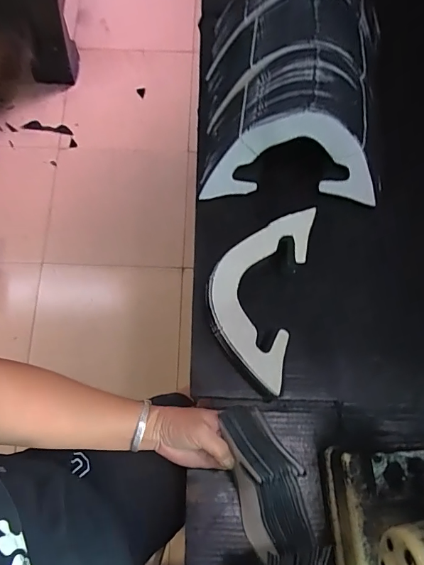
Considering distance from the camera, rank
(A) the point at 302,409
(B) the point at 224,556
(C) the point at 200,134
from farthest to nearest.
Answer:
(C) the point at 200,134
(A) the point at 302,409
(B) the point at 224,556

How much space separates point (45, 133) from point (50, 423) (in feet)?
5.347

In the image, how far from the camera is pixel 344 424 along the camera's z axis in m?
0.494

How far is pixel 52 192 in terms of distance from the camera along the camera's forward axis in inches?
66.58

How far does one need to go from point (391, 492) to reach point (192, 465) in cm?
22.0

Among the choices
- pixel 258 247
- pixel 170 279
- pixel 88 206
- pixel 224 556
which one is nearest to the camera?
pixel 224 556

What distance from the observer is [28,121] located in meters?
1.809

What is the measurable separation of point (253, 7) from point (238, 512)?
28.15 inches

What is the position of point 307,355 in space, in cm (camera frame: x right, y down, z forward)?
(12.9, 10.7, 53.2)

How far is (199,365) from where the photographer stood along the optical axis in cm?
52.1

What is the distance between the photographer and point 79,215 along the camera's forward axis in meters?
1.625

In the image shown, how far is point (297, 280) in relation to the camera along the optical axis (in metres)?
0.570

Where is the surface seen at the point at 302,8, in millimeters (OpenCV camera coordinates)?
(116, -335, 662)

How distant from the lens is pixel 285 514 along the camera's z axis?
1.321 feet

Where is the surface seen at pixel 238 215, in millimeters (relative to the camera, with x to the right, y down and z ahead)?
(40, -87, 684)

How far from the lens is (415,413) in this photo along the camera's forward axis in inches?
19.70

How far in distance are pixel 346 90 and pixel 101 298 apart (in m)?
1.119

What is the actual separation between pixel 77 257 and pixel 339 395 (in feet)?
3.924

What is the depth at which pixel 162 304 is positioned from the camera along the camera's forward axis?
1.453 meters

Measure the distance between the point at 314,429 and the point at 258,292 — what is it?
0.197 meters

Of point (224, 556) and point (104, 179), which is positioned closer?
point (224, 556)

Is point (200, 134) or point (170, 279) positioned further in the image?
point (170, 279)

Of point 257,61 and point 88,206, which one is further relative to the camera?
point 88,206
